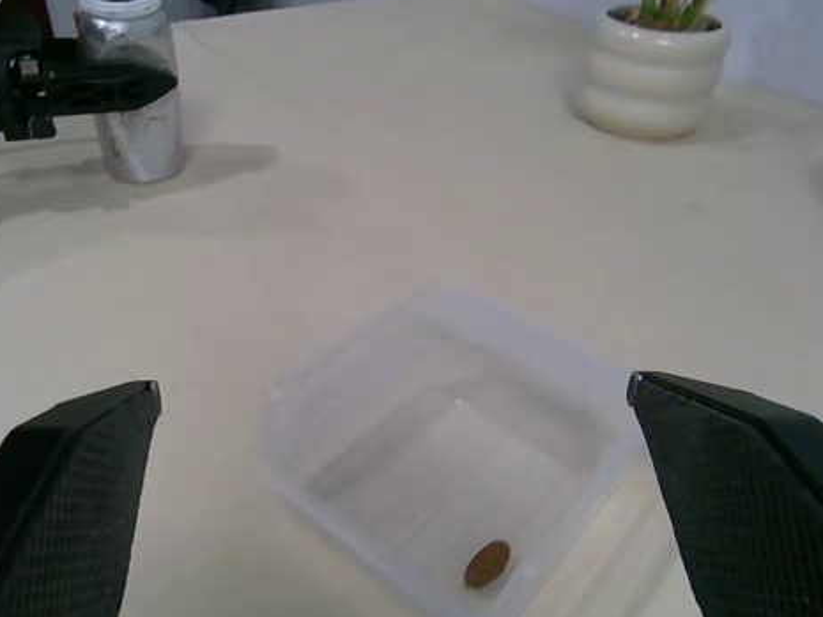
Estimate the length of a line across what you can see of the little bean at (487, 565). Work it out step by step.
Physical span ≈ 2.1 cm
Edge pixels: (466, 587), (508, 545)
Apparent span = √((508 − 466)² + (587 − 545)²) = 59 px
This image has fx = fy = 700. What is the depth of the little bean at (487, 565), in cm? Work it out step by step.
Distance from the camera = focal length × physical span ÷ apparent span = 700 × 2.1 ÷ 59 = 24.9 cm
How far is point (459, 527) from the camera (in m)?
0.255
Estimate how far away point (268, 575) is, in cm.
23.8
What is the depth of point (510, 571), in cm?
24.1
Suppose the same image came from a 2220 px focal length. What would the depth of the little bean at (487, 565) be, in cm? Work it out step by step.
Distance from the camera = focal length × physical span ÷ apparent span = 2220 × 2.1 ÷ 59 = 79.0 cm
